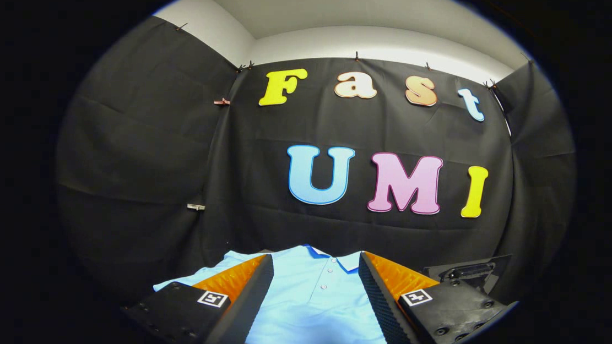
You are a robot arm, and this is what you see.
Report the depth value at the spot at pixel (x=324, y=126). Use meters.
0.842
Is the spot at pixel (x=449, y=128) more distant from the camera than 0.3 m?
Yes
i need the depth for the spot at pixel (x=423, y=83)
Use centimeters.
72.4
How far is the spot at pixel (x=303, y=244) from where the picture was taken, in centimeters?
78.4
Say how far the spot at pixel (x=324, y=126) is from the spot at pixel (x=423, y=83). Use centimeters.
67.8
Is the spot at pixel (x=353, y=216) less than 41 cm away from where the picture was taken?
No
